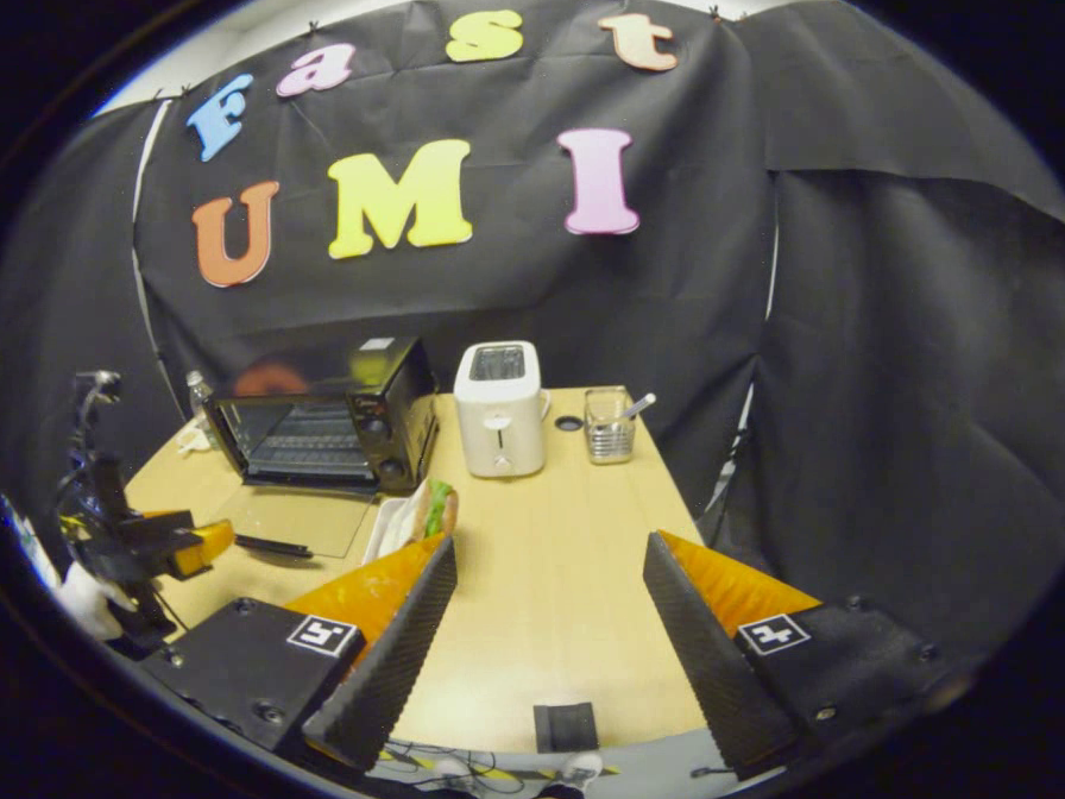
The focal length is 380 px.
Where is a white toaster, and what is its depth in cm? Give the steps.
Pixel: (498, 385)
Edges: (457, 417), (547, 401)
Apparent size = √((547 − 457)² + (417 − 401)²) = 91 px
Real size ≈ 13.3 cm
Distance from the camera = focal length × real size / apparent size = 380 × 13.3 / 91 = 55.5 cm
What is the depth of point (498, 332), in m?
0.888
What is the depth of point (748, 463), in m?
0.978
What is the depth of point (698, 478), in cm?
110.8
